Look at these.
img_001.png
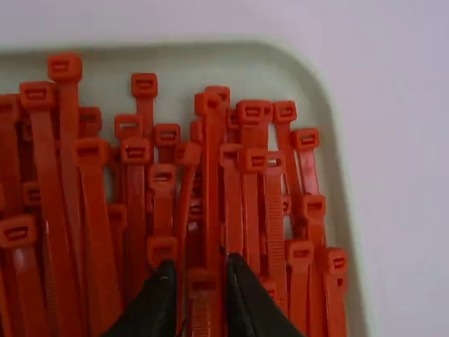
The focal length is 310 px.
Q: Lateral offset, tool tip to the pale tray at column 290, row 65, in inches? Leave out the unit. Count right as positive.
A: 1.3
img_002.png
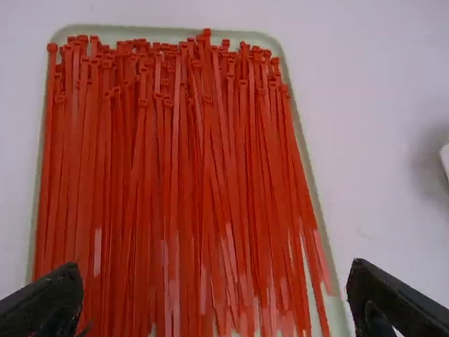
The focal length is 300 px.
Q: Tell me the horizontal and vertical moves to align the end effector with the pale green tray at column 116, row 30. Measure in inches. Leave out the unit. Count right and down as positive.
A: (-4.4, -2.7)
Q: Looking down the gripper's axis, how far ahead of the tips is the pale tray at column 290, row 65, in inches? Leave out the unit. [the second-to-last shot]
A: 2.2
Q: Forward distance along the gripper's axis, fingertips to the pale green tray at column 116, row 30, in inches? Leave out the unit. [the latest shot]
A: 11.7
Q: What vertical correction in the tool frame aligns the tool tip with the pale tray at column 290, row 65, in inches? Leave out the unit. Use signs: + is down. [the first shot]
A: -2.1
